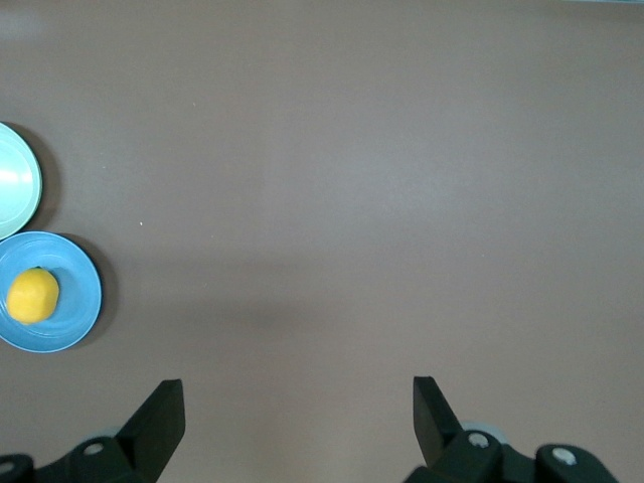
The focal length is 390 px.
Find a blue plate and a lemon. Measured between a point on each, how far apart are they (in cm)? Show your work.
Blue plate: pixel (25, 251), depth ~ 62.3 cm
Lemon: pixel (32, 297), depth ~ 58.1 cm
Offset across the image ~ 8.1 cm
Depth offset = 62.3 - 58.1 = 4.2 cm
Straight-line distance = sqrt(offset across the image**2 + depth offset**2) = sqrt(8.1**2 + 4.2**2) = 9.1 cm
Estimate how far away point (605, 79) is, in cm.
60.0
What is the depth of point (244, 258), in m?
0.63
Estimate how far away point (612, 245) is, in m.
0.62
